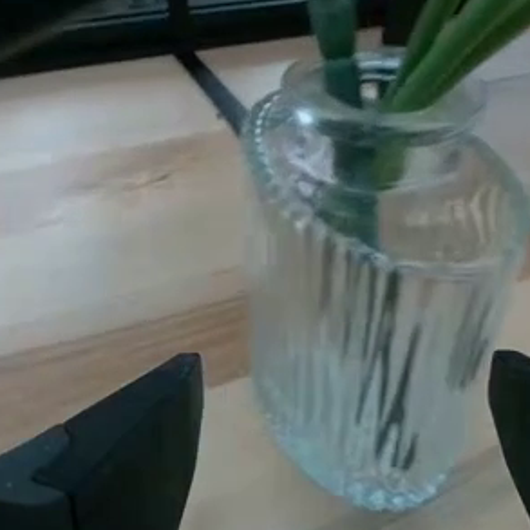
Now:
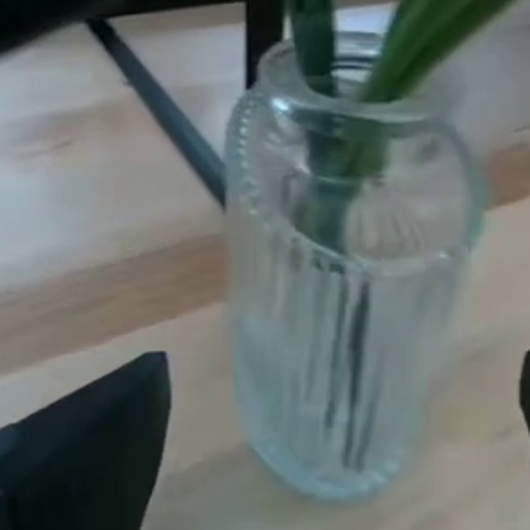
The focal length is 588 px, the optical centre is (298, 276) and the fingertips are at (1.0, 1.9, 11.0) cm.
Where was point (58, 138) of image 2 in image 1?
[156, 171]
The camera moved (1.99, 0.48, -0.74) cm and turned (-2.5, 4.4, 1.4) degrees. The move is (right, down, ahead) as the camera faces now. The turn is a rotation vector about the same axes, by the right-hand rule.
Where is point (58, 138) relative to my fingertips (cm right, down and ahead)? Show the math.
In image 1: (156, 171)
Lens distortion: small
Corrected for the turn = (156, 171) rotated by (2.5, -4.4, -1.4) degrees = (103, 146)
Disparity in x = 103 - 58 = 45 px
Pixels from centre = 103 - 298 = -195 px
Depth = (focal length · move right - pixels from centre · move ahead) / disparity = (588 · 1.99 - (-195) · (-0.74)) / 45 = (1170.12 - 144.3) / 45 = 1025.82 / 45 = 22.8 cm
Right of the camera = (x - centre x) · depth / focal length = (58 - 298) · 22.8 / 588 = -9.3 cm
Down from the camera = (y - centre y) · depth / focal length = (138 - 276) · 22.8 / 588 = -5.4 cm
Offset = (right, down, depth) - fingertips = (-9.3, -5.4, 22.8) - (1.0, 1.9, 11.0) = (-10.3, -7.3, 11.8) cm
Would closing now pinch that exact spot? no
